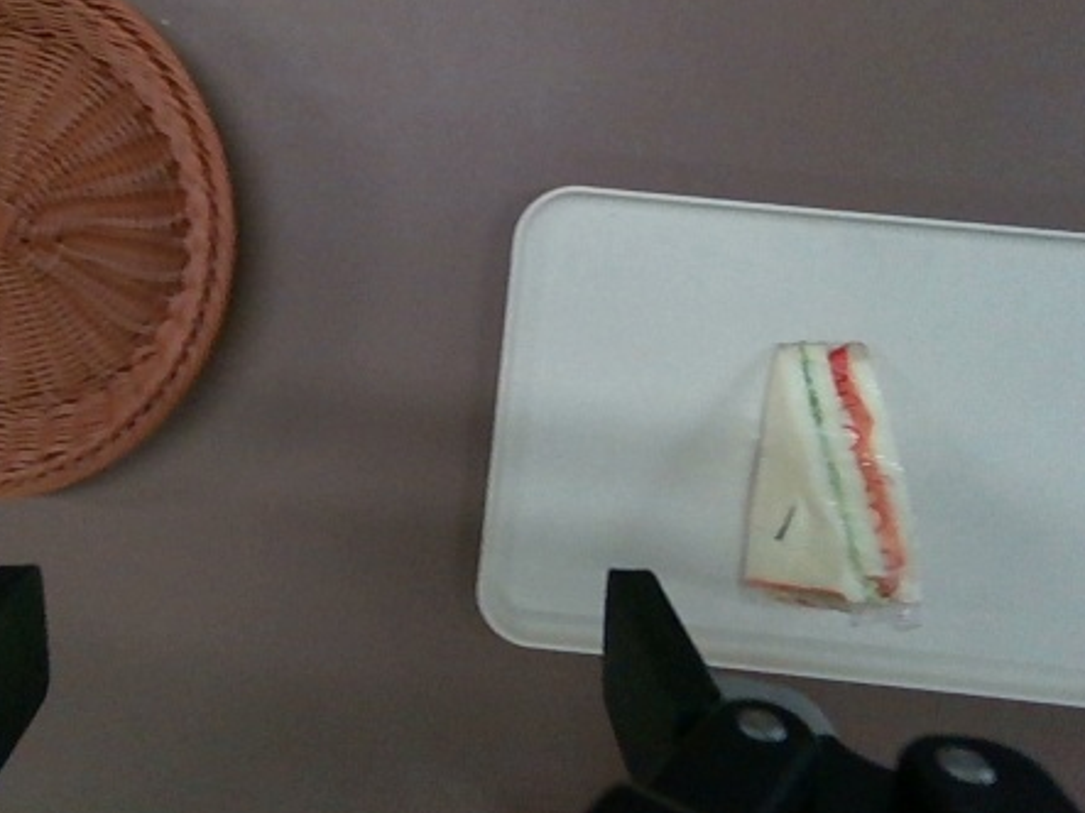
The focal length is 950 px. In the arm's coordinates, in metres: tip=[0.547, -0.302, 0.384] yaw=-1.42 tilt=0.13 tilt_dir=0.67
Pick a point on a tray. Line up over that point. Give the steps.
Tray: at (642, 388)
Going straight down, the gripper lands at: (422, 329)
Gap right in the image ≈ 0.124 m
Gap up in the image ≈ -0.034 m
Image right, in the arm's axes = (cos(yaw), sin(yaw)) = (cos(-1.42), sin(-1.42)) = (0.150, -0.989)
Image up, in the arm's axes = (-sin(yaw), cos(yaw)) = (0.989, 0.150)
Move = gap right × image right + gap up × image up = 0.124 × (0.150, -0.989) + (-0.034) × (0.989, 0.150) = (-0.015, -0.128) m
Target = tip + move = (0.547, -0.302) + (-0.015, -0.128) = (0.532, -0.430) m
Length of the move = √((-0.015)² + (-0.128)²) = 0.129 m
Already lined up (within 0.02 m)? 0.129 ≥ 0.02, so no
